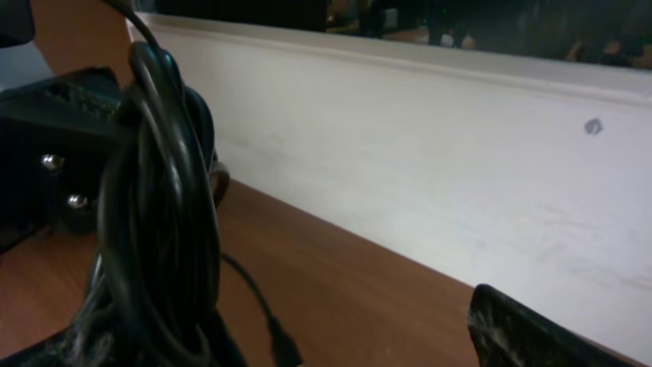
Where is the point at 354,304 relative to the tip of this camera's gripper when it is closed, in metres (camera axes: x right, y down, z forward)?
(0.053, 0.178, 0.480)

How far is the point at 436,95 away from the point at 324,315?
0.397 meters

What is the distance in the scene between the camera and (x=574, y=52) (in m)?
0.415

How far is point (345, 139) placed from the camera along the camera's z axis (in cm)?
63.0

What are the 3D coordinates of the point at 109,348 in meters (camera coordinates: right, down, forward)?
(-0.045, 0.035, 0.068)

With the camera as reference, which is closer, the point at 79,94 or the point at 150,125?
the point at 150,125

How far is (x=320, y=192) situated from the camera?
0.737 meters

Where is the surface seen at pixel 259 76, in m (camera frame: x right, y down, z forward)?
(-0.135, -0.221, 0.695)

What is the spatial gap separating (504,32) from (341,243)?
0.470 m

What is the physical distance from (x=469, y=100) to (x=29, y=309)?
0.792m

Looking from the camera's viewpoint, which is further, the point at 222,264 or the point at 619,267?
the point at 222,264

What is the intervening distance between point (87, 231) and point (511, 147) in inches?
19.34

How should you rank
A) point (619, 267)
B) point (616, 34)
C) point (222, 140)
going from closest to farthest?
point (616, 34) → point (619, 267) → point (222, 140)

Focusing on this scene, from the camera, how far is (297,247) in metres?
0.695

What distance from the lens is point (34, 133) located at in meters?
0.137

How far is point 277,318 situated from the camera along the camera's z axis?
1.806 feet

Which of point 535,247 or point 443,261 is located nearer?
point 535,247

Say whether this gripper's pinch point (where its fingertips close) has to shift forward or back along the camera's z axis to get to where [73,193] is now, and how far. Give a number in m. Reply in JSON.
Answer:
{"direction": "forward", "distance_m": 0.062}

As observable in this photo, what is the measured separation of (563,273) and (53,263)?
91.5 centimetres

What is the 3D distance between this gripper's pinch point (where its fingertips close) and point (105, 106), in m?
0.135

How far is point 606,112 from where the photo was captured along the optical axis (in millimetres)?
386

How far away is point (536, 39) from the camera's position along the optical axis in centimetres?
43.3

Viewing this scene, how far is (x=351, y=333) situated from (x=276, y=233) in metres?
0.282

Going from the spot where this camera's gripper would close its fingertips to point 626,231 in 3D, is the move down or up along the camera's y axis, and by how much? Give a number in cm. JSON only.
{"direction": "down", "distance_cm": 3.0}

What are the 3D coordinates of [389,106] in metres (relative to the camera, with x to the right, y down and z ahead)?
(0.110, -0.125, 0.547)

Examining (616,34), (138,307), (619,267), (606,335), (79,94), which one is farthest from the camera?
(606,335)

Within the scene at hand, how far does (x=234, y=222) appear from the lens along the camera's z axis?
2.498 ft
